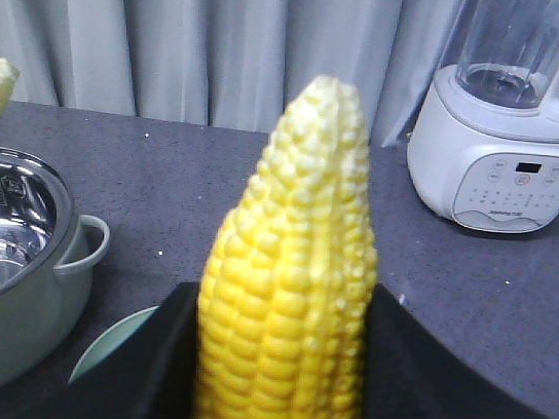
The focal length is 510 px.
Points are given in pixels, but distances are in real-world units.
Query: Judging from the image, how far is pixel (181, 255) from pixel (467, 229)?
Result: 40.8 cm
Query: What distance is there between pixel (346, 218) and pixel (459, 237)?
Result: 67.6 cm
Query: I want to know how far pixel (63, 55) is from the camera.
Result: 84.9 cm
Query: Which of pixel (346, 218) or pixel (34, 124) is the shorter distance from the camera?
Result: Pixel (346, 218)
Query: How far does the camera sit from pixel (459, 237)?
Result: 72.6 cm
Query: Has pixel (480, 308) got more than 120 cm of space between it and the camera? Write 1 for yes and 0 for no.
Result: 0
